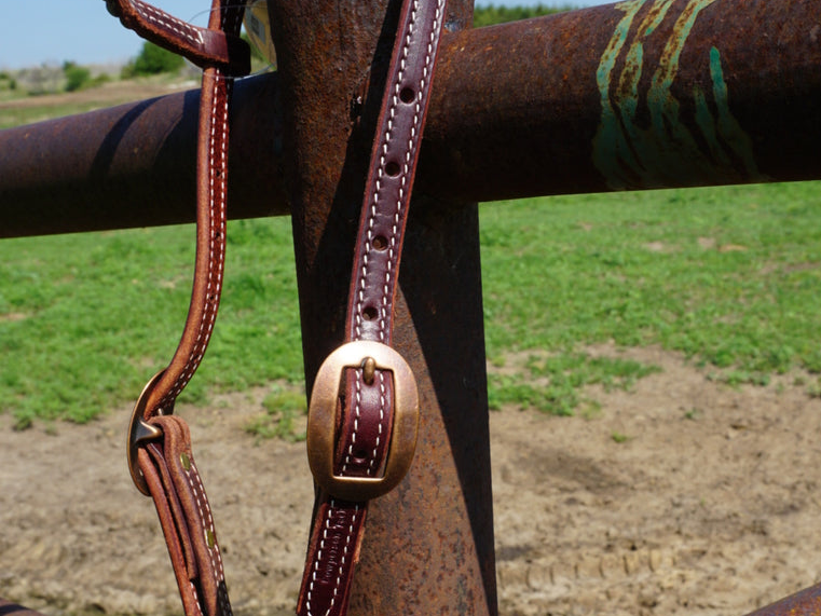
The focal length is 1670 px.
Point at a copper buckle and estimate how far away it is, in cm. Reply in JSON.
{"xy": [329, 421], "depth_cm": 54.2}
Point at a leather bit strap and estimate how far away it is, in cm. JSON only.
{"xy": [369, 369], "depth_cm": 54.7}
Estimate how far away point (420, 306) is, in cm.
61.1
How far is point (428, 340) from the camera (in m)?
0.616
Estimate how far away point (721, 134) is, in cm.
50.9
